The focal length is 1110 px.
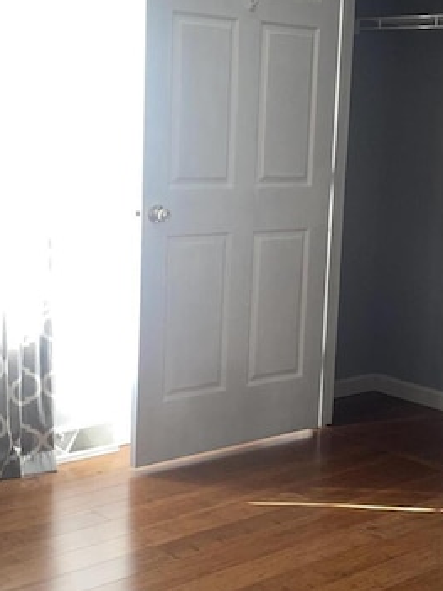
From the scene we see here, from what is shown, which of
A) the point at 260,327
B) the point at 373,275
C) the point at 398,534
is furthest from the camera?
the point at 373,275

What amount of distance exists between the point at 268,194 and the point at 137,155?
0.63 metres

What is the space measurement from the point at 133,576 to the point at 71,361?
120 cm

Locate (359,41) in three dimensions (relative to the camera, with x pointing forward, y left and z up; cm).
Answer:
(510, -64, 117)

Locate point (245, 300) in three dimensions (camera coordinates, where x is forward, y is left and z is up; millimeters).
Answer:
(4318, -93, -20)

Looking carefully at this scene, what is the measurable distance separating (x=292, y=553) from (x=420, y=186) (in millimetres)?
2262

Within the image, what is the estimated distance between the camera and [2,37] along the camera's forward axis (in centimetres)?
375

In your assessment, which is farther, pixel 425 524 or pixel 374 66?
pixel 374 66

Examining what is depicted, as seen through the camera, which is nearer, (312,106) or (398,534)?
(398,534)

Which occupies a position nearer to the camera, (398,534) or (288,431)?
(398,534)

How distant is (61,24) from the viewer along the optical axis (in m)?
3.92

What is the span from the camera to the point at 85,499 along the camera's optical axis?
3.84 metres

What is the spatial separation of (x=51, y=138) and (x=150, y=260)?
21.8 inches

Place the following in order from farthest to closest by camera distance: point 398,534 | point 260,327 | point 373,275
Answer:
point 373,275 → point 260,327 → point 398,534

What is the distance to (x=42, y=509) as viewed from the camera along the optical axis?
12.3ft

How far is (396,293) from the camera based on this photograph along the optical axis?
208 inches

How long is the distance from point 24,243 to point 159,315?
21.3 inches

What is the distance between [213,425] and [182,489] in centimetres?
37

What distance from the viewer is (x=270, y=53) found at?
4.22 metres

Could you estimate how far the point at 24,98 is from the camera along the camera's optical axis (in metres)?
3.83

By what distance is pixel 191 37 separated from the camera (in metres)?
3.97

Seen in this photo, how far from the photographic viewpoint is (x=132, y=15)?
4187 millimetres

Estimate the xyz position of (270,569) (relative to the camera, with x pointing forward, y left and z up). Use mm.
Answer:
(3316, -147, -823)
